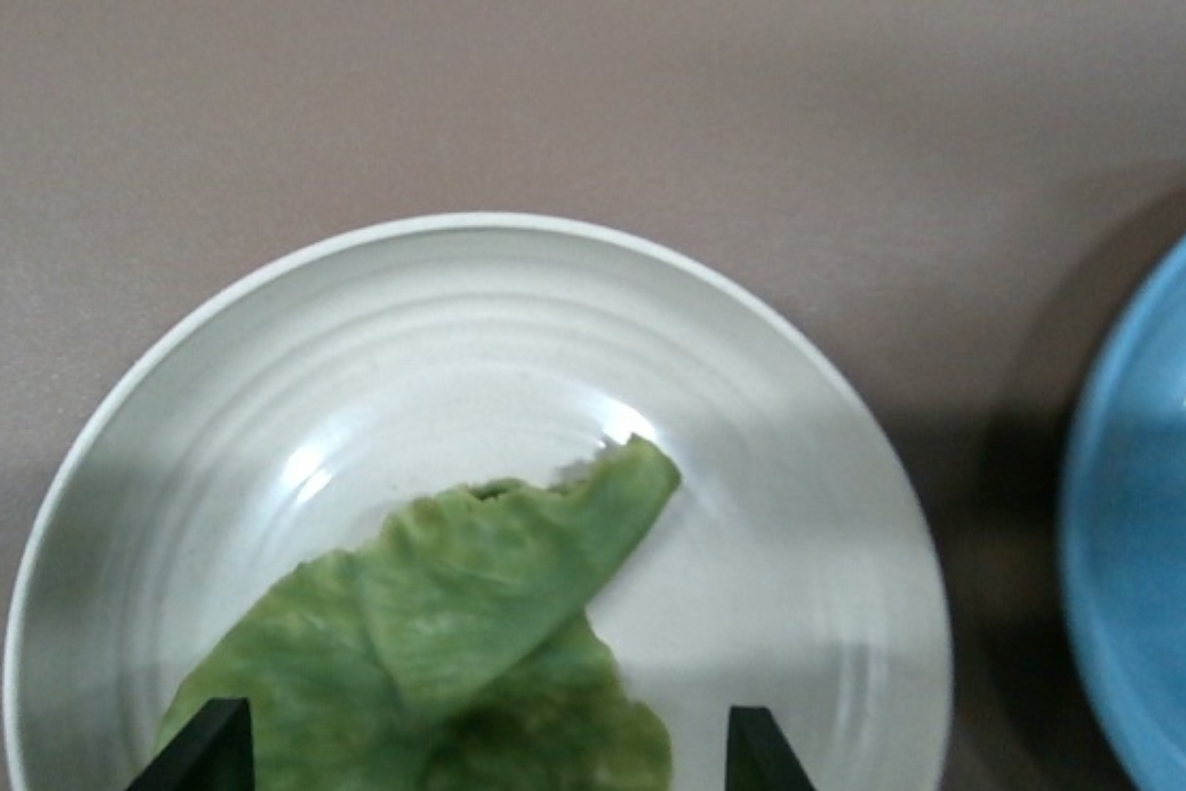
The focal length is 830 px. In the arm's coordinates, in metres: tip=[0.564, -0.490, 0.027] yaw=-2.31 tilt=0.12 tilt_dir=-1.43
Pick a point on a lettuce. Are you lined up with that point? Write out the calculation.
Lettuce: at (432, 724)
Spot straight below the gripper: (489, 721)
Gap right in the picture: about -0.012 m
Gap up in the picture: about 0.000 m
Picture right, in the arm's axes = (cos(yaw), sin(yaw)) = (cos(-2.31), sin(-2.31)) = (-0.674, -0.739)
Picture up, in the arm's axes = (-sin(yaw), cos(yaw)) = (0.739, -0.674)
Move = gap right * picture right + gap up * picture up = -0.012 * (-0.674, -0.739) + 0.000 * (0.739, -0.674) = (0.008, 0.009) m
New position = tip + move = (0.564, -0.490) + (0.008, 0.009) = (0.572, -0.481) m
Length of the move = sqrt(0.008^2 + 0.009^2) = 0.012 m
Lined up (within 0.02 m)? 0.012 < 0.02, so yes
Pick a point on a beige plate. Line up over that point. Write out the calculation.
Beige plate: at (749, 468)
Spot straight below the gripper: (489, 721)
Gap right in the picture: about 0.058 m
Gap up in the picture: about 0.054 m
Picture right, in the arm's axes = (cos(yaw), sin(yaw)) = (cos(-2.31), sin(-2.31)) = (-0.674, -0.739)
Picture up, in the arm's axes = (-sin(yaw), cos(yaw)) = (0.739, -0.674)
Move = gap right * picture right + gap up * picture up = 0.058 * (-0.674, -0.739) + 0.054 * (0.739, -0.674) = (0.001, -0.079) m
New position = tip + move = (0.564, -0.490) + (0.001, -0.079) = (0.565, -0.569) m
Length of the move = sqrt(0.001^2 + (-0.079)^2) = 0.079 m
Already lined up (within 0.02 m)? 0.079 >= 0.02, so no
